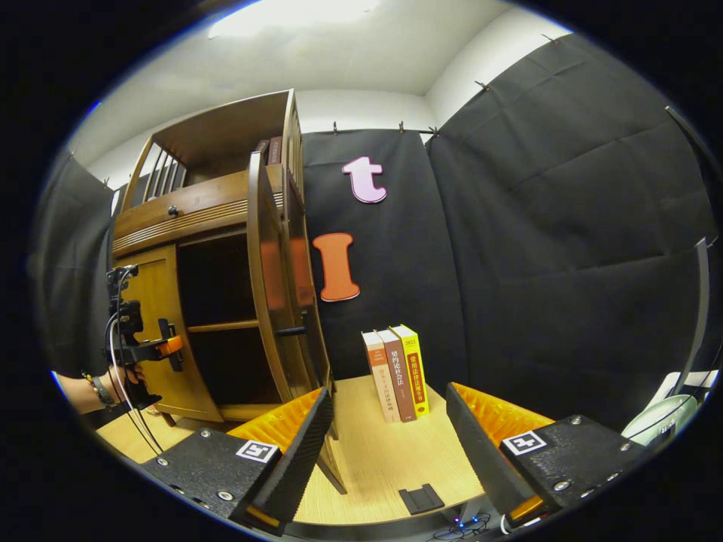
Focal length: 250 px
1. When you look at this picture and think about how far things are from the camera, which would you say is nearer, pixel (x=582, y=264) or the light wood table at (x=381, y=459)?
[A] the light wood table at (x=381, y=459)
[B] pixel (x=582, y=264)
A
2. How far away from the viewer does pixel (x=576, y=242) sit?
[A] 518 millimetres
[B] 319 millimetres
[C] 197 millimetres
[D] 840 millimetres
A
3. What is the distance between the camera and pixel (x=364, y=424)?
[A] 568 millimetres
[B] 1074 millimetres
A
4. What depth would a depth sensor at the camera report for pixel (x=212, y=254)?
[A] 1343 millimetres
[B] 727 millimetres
B
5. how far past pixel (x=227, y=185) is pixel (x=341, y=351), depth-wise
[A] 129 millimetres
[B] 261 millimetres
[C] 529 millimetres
C
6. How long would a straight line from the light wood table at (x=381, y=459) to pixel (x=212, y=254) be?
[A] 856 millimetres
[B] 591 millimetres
A
